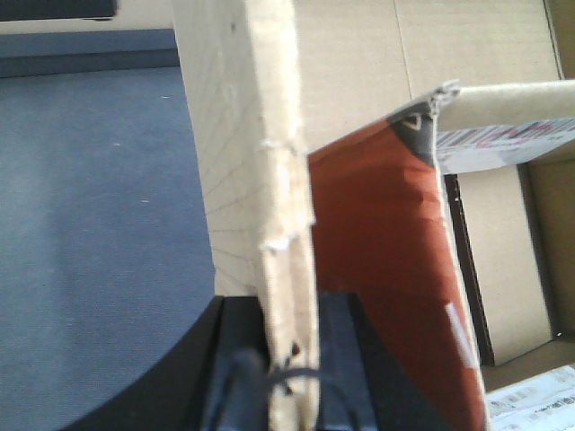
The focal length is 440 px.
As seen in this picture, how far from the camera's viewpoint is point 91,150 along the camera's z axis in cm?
63.7

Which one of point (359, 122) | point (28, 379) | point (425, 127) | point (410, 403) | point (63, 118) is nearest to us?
point (410, 403)

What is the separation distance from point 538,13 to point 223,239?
330 millimetres

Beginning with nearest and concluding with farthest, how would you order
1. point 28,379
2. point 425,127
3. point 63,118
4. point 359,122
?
point 425,127 < point 359,122 < point 28,379 < point 63,118

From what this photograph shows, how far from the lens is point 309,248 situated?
3.09 inches

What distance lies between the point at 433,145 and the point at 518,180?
0.221 m

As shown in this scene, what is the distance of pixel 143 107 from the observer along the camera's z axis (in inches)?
27.02

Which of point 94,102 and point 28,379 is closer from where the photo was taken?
point 28,379

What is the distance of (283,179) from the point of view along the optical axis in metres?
0.074

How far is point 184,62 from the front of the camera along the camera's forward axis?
16.8cm

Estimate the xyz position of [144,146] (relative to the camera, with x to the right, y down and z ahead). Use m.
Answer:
(-0.195, -0.072, 0.653)

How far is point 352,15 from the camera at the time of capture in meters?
0.299

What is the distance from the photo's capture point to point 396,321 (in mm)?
159

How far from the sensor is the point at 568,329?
0.312 m

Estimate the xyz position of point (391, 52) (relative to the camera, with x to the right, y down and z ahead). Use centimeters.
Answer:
(7.7, -9.7, 30.2)

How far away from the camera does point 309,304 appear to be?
3.05 inches

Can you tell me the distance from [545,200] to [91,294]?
466mm

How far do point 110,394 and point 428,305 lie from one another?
439 millimetres

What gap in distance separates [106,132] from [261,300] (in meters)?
0.635

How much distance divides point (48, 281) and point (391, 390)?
528mm

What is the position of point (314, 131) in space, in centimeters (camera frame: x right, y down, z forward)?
(2.3, -4.0, 27.9)

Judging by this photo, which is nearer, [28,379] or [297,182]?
[297,182]
